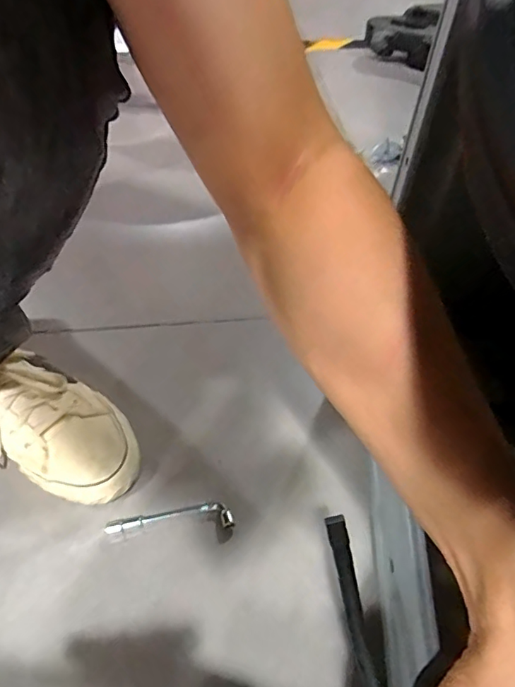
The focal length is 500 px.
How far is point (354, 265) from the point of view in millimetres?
233

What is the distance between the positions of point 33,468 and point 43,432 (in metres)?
0.032

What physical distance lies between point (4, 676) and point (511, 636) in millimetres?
363

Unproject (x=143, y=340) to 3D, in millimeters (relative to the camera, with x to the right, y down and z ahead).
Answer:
(-133, -1, 580)

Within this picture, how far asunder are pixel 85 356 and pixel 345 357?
15.47 inches

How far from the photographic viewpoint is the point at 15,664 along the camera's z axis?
351 millimetres

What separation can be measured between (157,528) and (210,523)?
0.153ft

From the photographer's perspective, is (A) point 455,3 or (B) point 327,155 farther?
(A) point 455,3

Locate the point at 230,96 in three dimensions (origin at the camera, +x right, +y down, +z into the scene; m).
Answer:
(-0.011, -0.097, 0.211)

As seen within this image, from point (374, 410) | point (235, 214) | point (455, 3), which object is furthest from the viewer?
point (455, 3)

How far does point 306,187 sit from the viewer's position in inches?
9.79

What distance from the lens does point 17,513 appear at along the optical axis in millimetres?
429

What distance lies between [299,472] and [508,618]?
301mm

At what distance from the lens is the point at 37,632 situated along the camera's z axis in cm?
36.6

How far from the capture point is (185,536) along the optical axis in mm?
420

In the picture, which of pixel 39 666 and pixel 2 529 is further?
pixel 2 529

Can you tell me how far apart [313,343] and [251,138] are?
0.095 metres

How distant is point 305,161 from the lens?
24.7 centimetres

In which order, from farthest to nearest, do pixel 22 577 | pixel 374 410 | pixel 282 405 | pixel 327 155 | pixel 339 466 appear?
pixel 282 405 > pixel 339 466 > pixel 22 577 > pixel 327 155 > pixel 374 410

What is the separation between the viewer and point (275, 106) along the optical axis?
0.729ft

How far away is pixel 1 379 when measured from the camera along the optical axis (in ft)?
1.422

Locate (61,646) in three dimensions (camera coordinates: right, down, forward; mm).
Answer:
(-152, 234, 359)

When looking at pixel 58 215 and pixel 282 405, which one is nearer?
pixel 58 215
